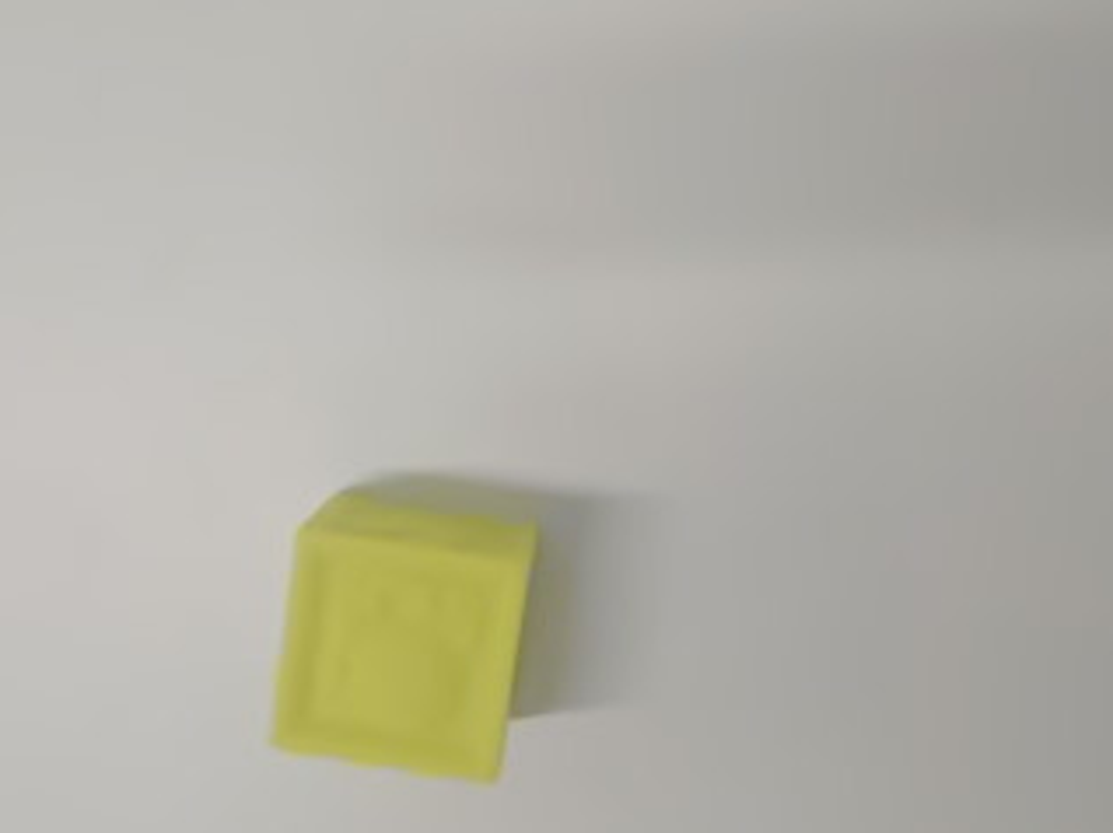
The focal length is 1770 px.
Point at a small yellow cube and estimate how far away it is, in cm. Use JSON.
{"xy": [404, 642], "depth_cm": 41.4}
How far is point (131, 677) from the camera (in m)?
0.464
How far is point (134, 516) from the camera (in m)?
0.456
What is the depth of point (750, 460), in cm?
45.1
